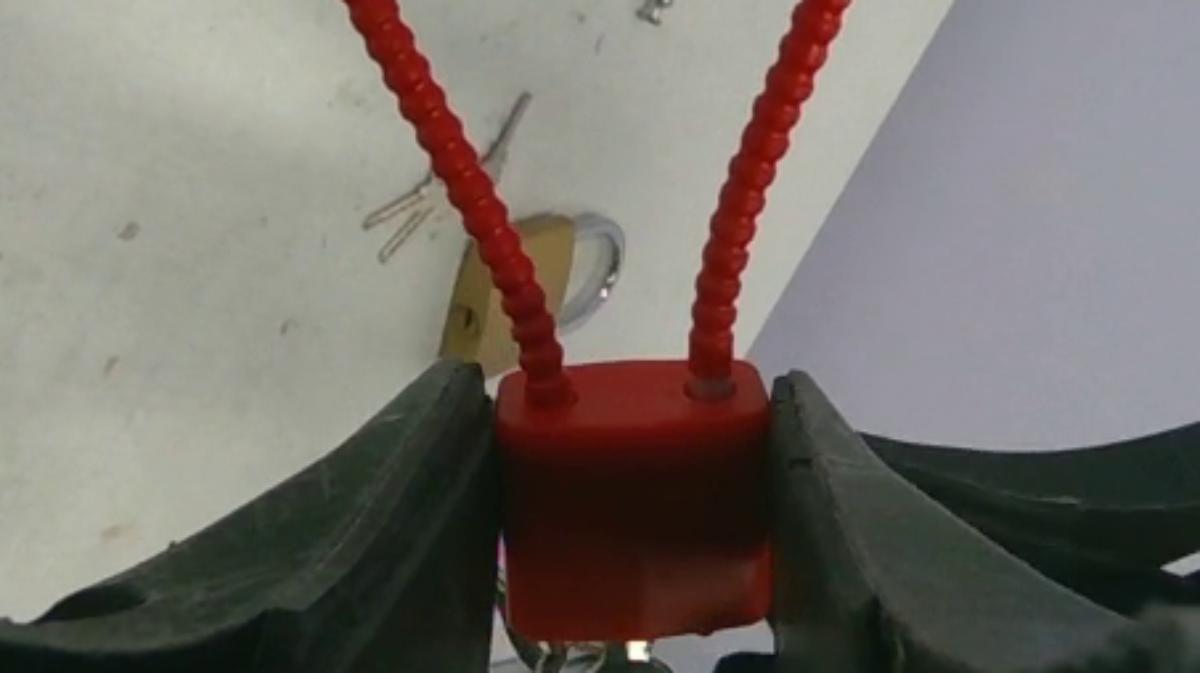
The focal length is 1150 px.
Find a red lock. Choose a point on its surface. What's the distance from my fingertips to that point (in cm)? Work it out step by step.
Where the fingertips would meet: pixel (629, 391), depth: about 14.9 cm
Red lock: pixel (631, 465), depth: about 13.3 cm
Ahead = object depth - fingertip depth = 13.3 - 14.9 = -1.6 cm
Right of the fingertips: about 0.1 cm
Down from the fingertips: about 0.7 cm
Straight-line distance = sqrt(ahead^2 + right^2 + down^2) = sqrt((-1.6)^2 + 0.1^2 + 0.7^2) = 1.7 cm
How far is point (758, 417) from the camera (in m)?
0.133
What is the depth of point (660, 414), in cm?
13.4
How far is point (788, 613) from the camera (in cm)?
10.6
